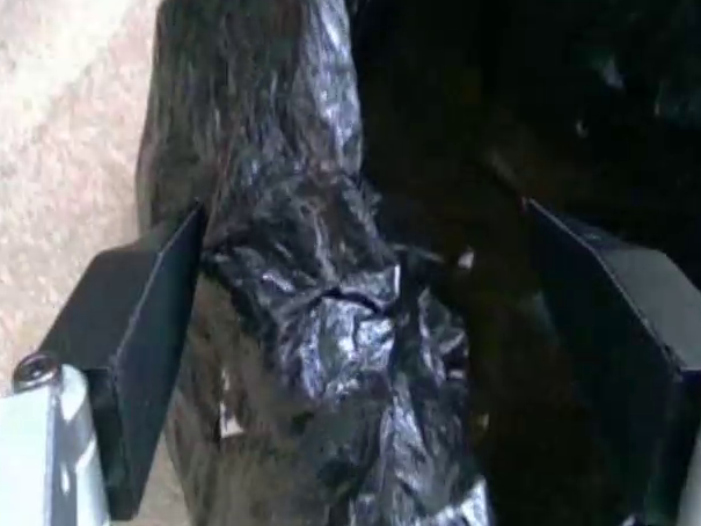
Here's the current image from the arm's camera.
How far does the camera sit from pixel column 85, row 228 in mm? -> 327
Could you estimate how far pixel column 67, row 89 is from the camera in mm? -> 337
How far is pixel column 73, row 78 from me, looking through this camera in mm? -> 339
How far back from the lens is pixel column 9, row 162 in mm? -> 317
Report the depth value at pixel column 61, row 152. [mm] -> 329
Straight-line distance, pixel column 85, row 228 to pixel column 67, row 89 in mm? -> 68
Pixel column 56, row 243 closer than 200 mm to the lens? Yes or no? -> No
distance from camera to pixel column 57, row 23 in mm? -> 341
